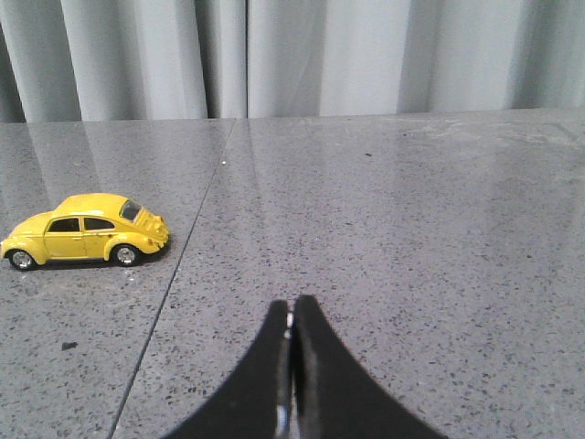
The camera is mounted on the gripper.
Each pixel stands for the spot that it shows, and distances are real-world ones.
**Question:** The spot at pixel 180,184 is how far from the spot at pixel 302,110? Use a full sentence.
**Answer:** The Euclidean distance from the spot at pixel 302,110 to the spot at pixel 180,184 measures 33 centimetres.

**Question:** What's the depth of the spot at pixel 74,258 in this frame? Use a full sentence.
**Answer:** From the lens, the spot at pixel 74,258 is about 30 centimetres away.

**Question:** How much distance separates the camera from the spot at pixel 484,67? Use a full sentence.
**Answer:** From where the picture was taken, the spot at pixel 484,67 is about 68 centimetres away.

**Question:** How far is the spot at pixel 202,397 from me, looking through this camera? Use a full sentence.
**Answer:** From the lens, the spot at pixel 202,397 is about 21 centimetres away.

**Question:** What is the distance between the camera and the spot at pixel 475,41? Use a full sentence.
**Answer:** The spot at pixel 475,41 lies at roughly 67 centimetres from the camera.

**Question:** the depth at the spot at pixel 302,110? Use a full sentence.
**Answer:** The photo places the spot at pixel 302,110 at a depth of 72 centimetres.

